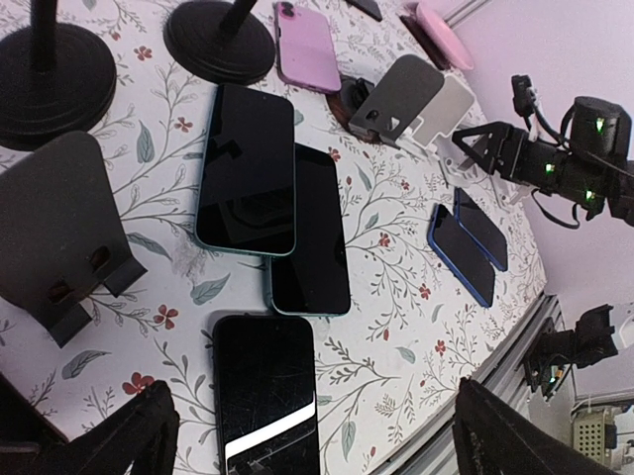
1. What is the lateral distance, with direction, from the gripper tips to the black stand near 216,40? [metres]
Around 0.087 metres to the left.
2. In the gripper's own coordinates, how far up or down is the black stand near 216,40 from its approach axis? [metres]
In the gripper's own frame, the vertical correction needed to align with the black stand near 216,40 is 0.130 metres up.
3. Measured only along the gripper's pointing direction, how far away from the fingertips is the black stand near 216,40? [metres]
I'd say 0.241 metres.
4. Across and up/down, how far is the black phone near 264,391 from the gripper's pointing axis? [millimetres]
It's 32 millimetres to the left and 89 millimetres down.
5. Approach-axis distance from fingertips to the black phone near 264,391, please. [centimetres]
About 7.3 centimetres along the axis.
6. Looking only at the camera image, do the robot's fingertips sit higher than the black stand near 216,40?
No.
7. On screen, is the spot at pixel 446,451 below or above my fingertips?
The spot at pixel 446,451 appears below the fingertips in the picture.
